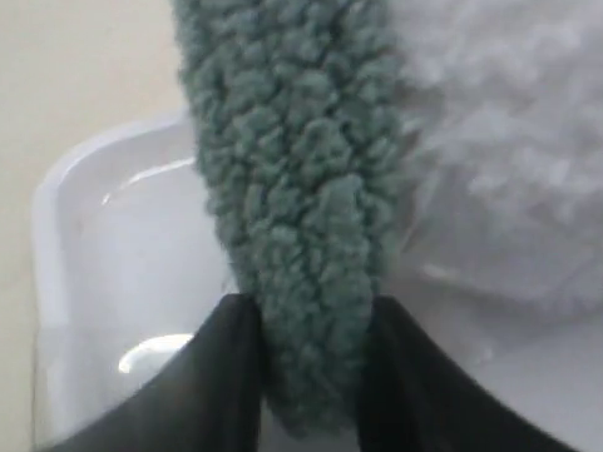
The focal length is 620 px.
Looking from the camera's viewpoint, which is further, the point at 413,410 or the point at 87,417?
the point at 87,417

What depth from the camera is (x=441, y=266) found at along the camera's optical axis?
0.388 ft

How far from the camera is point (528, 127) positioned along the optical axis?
9.7 centimetres

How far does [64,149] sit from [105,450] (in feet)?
0.506

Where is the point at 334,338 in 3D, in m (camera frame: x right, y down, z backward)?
(0.006, 0.020, -0.109)

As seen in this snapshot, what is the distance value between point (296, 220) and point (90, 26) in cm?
18.6

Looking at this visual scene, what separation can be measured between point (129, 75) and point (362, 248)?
15.4cm

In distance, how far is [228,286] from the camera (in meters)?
0.155

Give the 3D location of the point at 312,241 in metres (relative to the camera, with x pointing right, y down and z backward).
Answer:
(0.002, 0.003, -0.105)

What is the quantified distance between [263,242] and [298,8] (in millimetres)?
39

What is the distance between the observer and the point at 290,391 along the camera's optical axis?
11.4cm

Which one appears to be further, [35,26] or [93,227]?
[35,26]

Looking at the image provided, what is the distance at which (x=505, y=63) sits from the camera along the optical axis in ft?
0.309

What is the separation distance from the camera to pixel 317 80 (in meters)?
0.099

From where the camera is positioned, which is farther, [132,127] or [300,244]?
[132,127]

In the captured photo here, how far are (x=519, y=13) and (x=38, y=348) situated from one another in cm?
12.9

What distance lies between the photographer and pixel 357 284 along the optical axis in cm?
10.6

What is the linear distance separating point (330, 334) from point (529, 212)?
0.040 meters

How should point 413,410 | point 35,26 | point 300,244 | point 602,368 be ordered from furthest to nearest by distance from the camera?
1. point 35,26
2. point 602,368
3. point 300,244
4. point 413,410

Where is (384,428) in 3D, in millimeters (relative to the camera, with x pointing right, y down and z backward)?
(14, 35, -106)

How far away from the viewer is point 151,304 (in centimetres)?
15.8

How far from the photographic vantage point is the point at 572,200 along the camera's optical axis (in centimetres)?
10.1

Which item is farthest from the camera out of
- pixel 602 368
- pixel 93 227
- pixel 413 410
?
pixel 93 227
